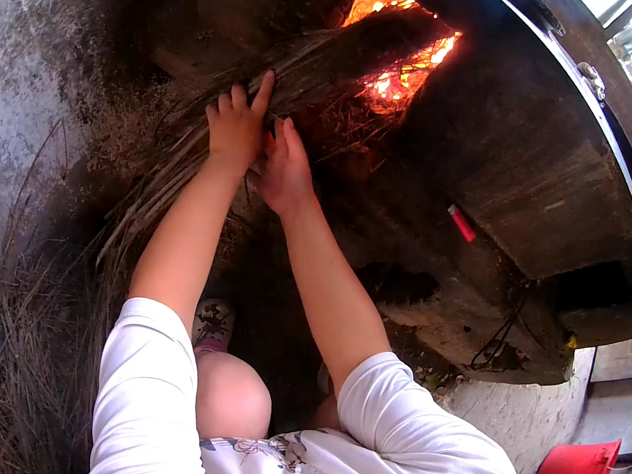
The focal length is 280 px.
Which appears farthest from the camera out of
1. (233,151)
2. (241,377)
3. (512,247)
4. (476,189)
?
(512,247)

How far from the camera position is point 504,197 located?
0.40m

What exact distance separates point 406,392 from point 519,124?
0.37 meters

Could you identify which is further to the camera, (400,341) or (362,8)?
(400,341)

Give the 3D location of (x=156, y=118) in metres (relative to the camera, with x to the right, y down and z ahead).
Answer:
(-0.417, -0.303, 0.581)

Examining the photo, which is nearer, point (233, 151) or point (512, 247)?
point (233, 151)

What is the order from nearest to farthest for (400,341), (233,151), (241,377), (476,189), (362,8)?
(241,377)
(233,151)
(476,189)
(362,8)
(400,341)

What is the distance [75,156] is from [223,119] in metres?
0.41

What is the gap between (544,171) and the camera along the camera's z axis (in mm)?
304

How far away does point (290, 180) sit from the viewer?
13.35 inches

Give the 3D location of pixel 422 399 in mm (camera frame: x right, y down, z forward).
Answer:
(109, 170, 236)

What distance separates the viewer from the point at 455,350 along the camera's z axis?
0.76 metres

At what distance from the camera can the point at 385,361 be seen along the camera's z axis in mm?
291

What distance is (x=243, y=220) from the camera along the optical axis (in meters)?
0.77

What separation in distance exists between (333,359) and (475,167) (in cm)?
36.3

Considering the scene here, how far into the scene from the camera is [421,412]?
21.8 cm

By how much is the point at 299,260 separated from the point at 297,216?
0.179ft

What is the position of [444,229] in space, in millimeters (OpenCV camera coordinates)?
(228, -12, 454)

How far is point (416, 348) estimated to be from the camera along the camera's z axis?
0.86 m

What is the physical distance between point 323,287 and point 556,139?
1.251ft

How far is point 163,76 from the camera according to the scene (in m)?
0.50

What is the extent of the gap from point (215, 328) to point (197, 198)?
0.48 metres
